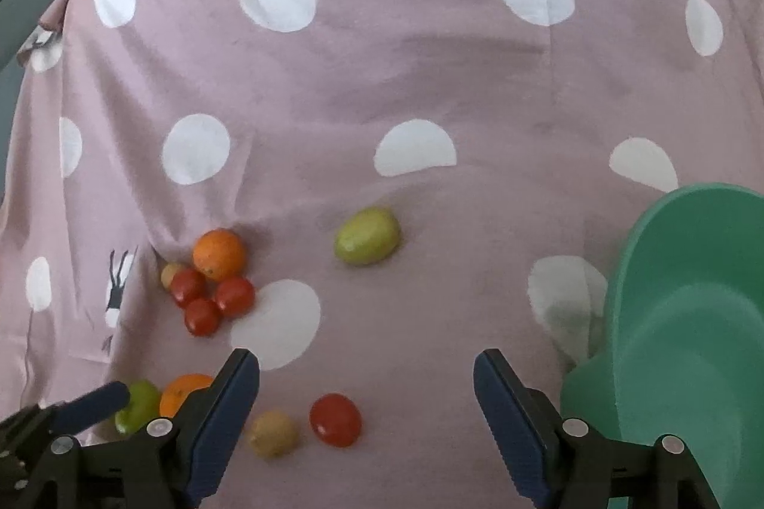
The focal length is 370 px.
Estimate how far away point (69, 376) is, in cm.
25.3
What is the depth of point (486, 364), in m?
0.10
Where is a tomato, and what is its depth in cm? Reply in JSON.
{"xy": [333, 414], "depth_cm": 16.9}
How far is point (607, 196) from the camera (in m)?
0.22
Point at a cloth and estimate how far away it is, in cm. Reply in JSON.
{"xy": [503, 48], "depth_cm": 23.4}
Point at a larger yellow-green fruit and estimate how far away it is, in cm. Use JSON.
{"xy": [370, 233], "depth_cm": 23.1}
